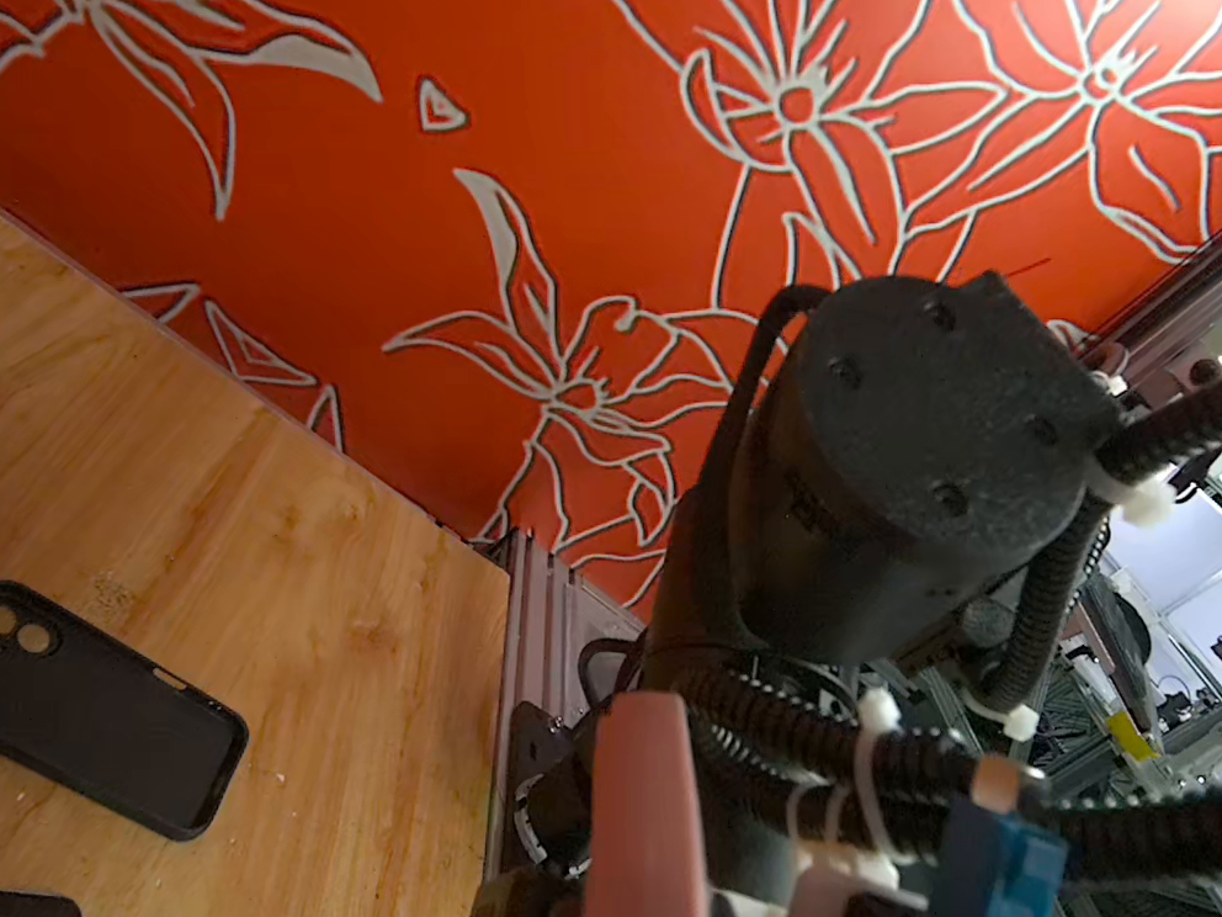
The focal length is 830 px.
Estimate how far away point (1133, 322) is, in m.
0.776
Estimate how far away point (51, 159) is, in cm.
65.6
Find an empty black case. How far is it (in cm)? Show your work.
Position in the image: (74, 710)
Opposite edges: (43, 775), (112, 638)
Apparent span = √((112 - 43)² + (775 - 638)²) = 153 px
Real span ≈ 7.5 cm
Distance = focal length · real span / apparent span = 830 · 7.5 / 153 = 40.7 cm
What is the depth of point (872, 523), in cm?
16.0
